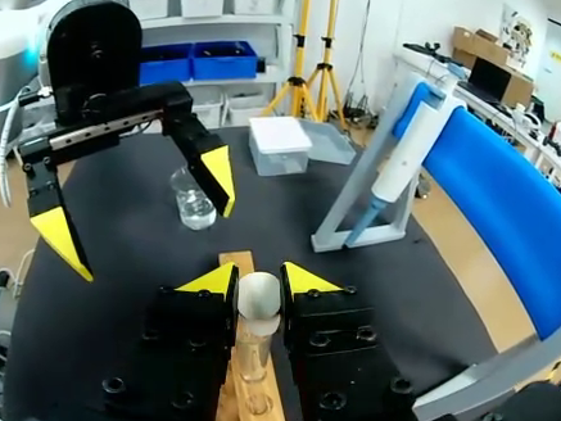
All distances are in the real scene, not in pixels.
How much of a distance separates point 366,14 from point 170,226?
2.486 meters

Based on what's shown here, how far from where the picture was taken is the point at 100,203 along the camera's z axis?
16.83 inches

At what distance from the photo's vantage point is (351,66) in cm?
224.1

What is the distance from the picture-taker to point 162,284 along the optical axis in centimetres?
34.3

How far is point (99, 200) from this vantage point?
43.0 cm

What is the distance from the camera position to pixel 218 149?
6.44 inches

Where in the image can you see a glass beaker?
(193, 197)

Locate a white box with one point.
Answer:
(281,140)

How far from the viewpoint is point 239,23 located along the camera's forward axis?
1771mm

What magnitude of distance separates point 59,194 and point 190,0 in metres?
1.597

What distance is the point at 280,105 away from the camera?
2081mm

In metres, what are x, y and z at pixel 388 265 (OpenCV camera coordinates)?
(0.169, 0.090, 0.399)

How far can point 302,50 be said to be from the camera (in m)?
1.470

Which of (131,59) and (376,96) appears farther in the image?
(376,96)

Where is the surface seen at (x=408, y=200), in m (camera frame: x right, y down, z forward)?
(0.193, -0.009, 0.376)

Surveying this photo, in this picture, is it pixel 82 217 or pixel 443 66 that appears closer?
pixel 82 217

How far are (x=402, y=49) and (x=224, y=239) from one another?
7.663 feet

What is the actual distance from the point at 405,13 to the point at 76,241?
298.4 centimetres

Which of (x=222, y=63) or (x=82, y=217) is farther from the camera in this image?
(x=222, y=63)
